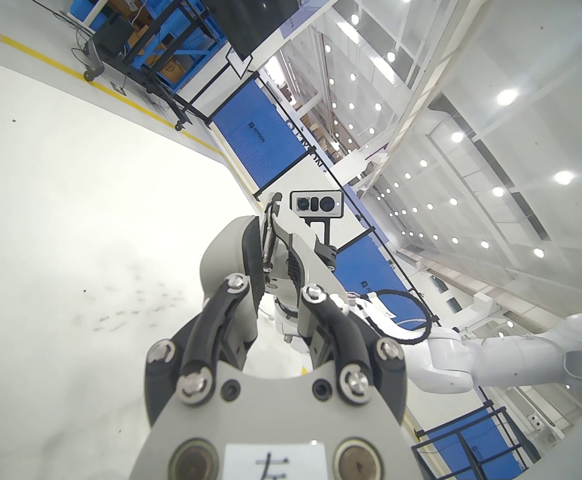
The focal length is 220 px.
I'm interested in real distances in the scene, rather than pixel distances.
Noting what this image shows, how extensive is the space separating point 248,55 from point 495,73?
3.333m

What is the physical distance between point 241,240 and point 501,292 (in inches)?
256.59

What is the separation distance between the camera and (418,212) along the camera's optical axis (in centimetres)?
585.4

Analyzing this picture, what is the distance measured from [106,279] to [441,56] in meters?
4.402

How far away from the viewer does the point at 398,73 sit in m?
3.814

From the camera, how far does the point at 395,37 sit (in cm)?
336.2

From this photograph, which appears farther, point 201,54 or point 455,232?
point 455,232

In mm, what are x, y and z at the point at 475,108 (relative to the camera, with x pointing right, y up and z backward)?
(3067, 2104, -3212)

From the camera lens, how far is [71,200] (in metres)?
0.219

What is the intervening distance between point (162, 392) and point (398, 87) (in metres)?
5.199

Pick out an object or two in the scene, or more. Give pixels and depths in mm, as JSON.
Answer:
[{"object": "key", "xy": [267, 238], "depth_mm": 157}]

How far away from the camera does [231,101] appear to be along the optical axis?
345.9cm

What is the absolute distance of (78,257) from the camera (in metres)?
0.195

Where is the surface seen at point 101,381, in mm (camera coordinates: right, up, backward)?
(-145, -112, -162)

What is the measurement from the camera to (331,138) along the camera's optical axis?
5.967 metres

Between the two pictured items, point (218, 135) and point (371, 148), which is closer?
point (218, 135)

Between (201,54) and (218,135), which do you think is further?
(218,135)

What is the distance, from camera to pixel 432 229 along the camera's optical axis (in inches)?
227.38
